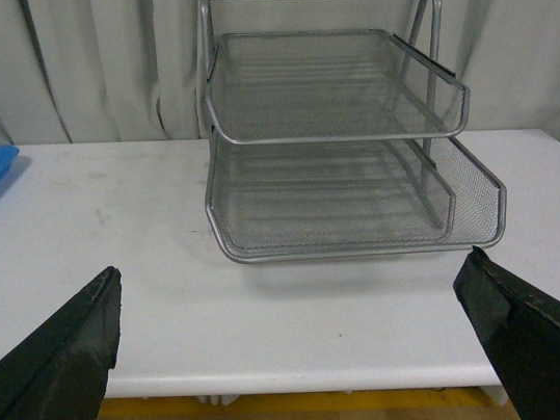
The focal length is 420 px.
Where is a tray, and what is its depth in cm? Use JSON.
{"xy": [334, 199], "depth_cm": 57.9}
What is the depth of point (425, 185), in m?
0.512
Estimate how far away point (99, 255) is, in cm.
49.8
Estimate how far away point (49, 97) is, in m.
0.690
